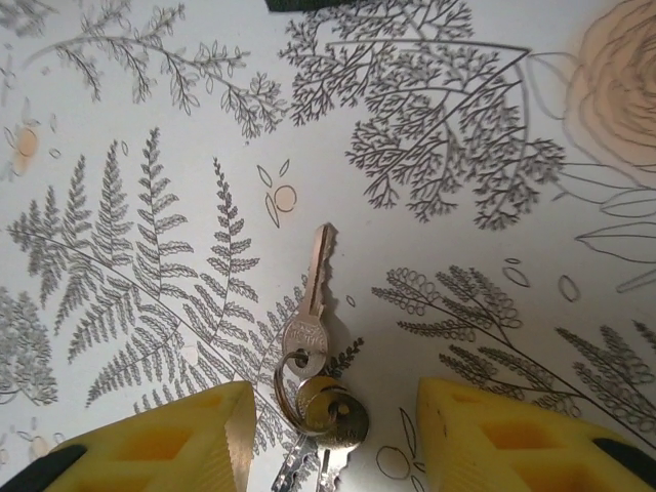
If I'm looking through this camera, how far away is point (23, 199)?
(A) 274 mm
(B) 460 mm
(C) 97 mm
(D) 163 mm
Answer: D
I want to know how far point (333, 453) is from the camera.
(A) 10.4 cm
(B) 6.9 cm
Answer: A
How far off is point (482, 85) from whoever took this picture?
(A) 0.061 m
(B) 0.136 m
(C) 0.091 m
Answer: C
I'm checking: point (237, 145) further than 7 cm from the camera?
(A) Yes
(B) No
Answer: A
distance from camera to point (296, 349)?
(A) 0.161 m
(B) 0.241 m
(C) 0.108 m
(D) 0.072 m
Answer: C
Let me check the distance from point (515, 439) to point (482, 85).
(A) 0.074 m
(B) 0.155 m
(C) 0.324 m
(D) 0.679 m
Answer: A
